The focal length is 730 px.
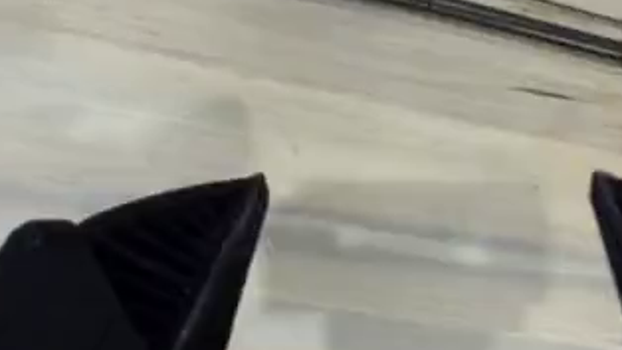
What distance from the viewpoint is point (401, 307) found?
20.15 inches

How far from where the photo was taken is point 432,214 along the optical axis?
0.515 meters

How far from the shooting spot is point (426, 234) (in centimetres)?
51.4

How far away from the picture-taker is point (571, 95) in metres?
0.525

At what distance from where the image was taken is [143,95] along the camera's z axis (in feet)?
1.644

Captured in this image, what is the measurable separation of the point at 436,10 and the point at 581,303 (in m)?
0.242

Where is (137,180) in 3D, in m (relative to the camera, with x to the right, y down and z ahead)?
(-0.111, 0.003, 0.500)

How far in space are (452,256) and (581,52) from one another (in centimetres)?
18.4

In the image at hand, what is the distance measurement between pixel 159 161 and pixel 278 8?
13.1 cm

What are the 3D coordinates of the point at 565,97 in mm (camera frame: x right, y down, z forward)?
(192, -58, 525)

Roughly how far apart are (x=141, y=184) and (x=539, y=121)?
0.284 metres

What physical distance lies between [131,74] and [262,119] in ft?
0.296

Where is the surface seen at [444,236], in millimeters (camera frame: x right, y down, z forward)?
(96, 44, 515)

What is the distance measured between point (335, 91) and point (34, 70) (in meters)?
0.195

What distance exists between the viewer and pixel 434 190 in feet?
1.691

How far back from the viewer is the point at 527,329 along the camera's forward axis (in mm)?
518

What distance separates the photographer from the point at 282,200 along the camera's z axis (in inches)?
19.95

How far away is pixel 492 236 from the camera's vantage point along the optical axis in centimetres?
51.8
